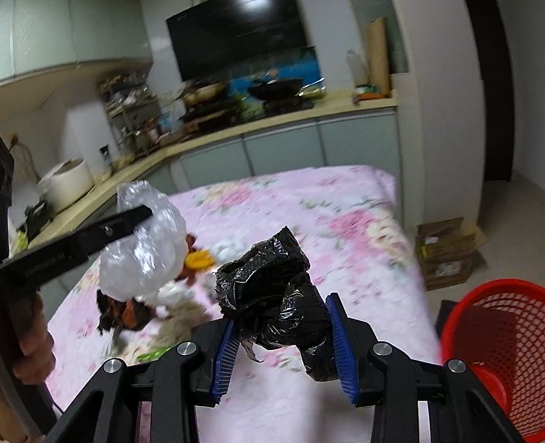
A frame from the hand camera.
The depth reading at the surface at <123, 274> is 0.157 m.
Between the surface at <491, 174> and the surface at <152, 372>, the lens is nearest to the surface at <152, 372>.
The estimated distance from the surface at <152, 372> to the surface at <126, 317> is 0.285 m.
